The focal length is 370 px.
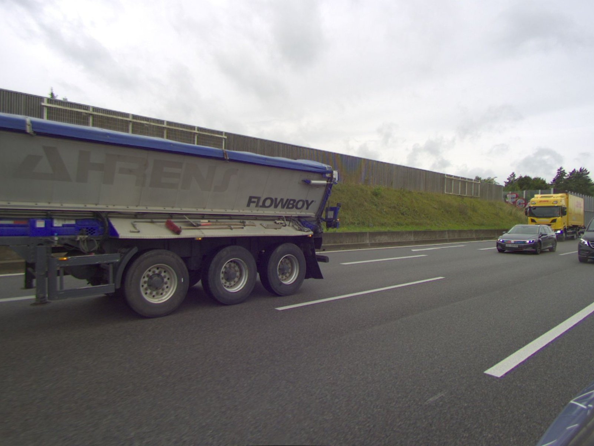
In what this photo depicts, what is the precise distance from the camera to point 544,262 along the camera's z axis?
13.8 metres

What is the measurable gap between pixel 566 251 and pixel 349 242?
11121 mm

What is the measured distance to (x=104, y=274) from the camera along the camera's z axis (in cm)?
519

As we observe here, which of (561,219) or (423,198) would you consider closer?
(561,219)

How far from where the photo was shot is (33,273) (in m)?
5.39

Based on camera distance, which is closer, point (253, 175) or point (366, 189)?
point (253, 175)

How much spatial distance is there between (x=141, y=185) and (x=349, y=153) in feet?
97.3

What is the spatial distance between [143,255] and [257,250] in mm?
2106

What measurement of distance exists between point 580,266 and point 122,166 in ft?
46.7

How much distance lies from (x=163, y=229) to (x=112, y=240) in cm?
79

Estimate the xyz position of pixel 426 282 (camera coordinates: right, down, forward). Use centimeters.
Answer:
(316, 140, 915)

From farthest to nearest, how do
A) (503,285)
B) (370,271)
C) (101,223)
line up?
(370,271) → (503,285) → (101,223)

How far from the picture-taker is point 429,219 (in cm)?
3242

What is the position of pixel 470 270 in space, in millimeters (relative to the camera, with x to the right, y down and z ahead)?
(5325, 1411, 11548)

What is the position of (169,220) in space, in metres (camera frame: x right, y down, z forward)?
(-2.18, -0.04, 6.25)

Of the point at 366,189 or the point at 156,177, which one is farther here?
the point at 366,189

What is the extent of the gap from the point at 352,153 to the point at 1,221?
103 ft

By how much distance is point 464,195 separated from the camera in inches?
1789

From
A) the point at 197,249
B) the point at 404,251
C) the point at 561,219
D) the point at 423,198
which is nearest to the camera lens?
the point at 197,249

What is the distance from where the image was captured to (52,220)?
5200 mm

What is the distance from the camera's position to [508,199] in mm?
59742

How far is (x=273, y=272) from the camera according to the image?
715cm

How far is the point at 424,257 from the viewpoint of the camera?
15454 millimetres
